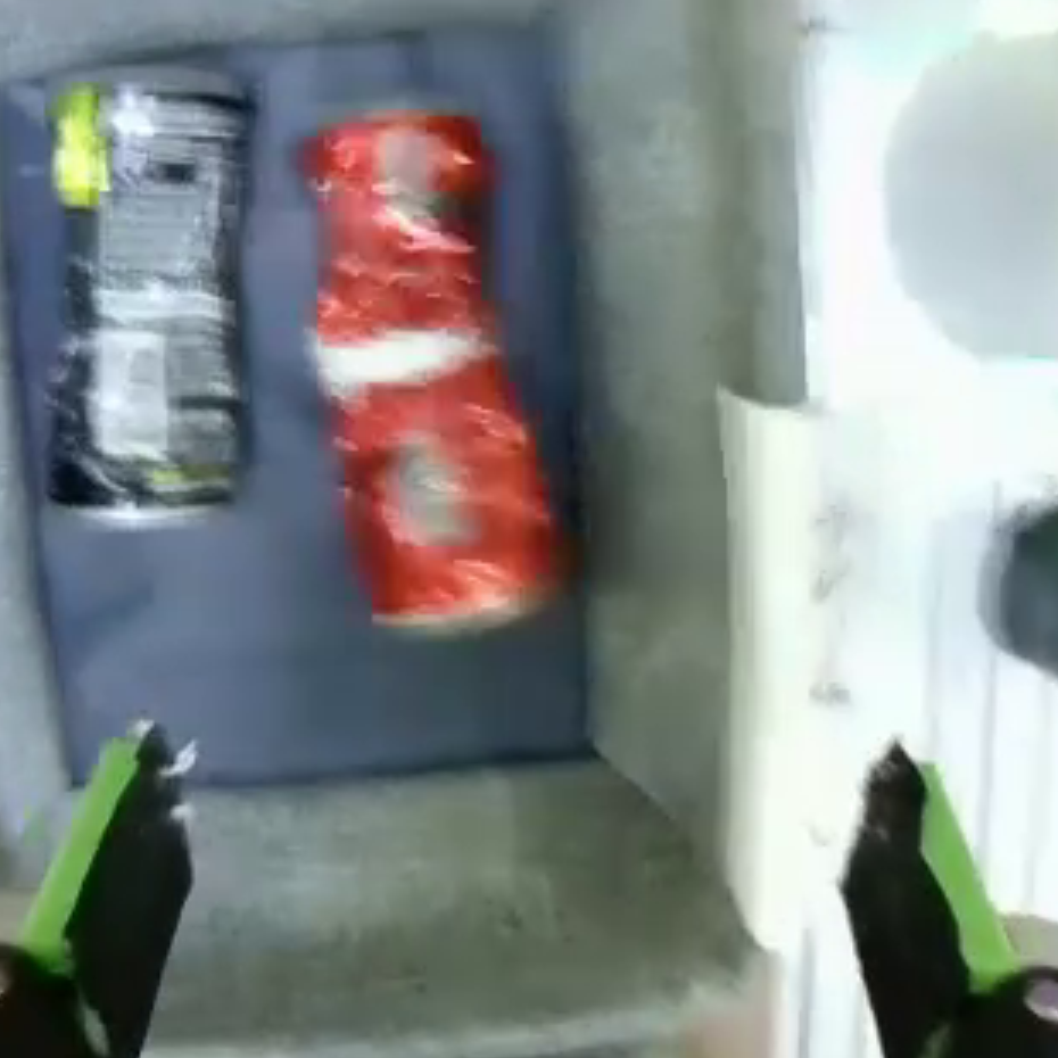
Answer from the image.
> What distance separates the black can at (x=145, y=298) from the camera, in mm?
Approx. 297 millimeters.
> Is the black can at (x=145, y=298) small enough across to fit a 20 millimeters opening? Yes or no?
No.
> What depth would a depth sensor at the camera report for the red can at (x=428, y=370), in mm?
Approx. 301 millimeters.
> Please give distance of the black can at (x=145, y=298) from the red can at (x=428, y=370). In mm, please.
Approx. 72 millimeters.
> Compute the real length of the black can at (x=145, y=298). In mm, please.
Approx. 105 millimeters.
